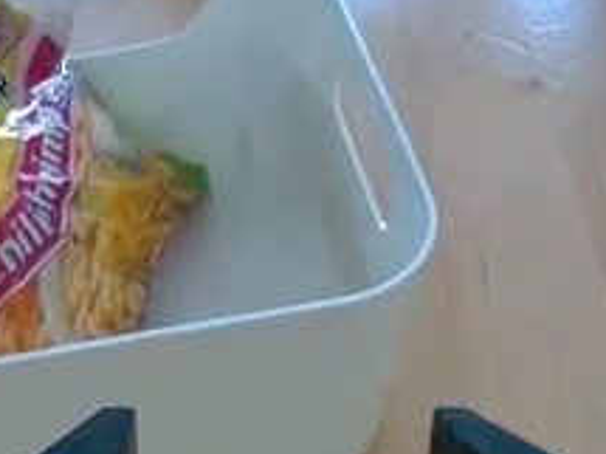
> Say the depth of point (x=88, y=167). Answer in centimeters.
Depth: 25.8cm.
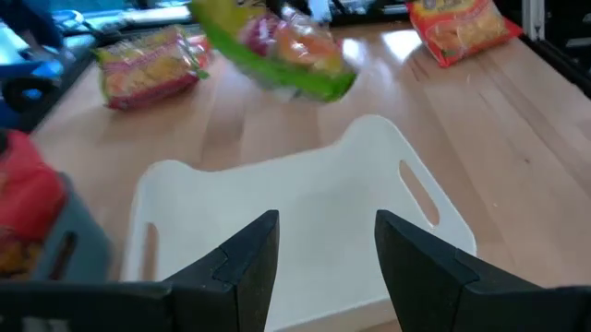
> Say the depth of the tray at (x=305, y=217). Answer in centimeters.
Depth: 27.9cm.
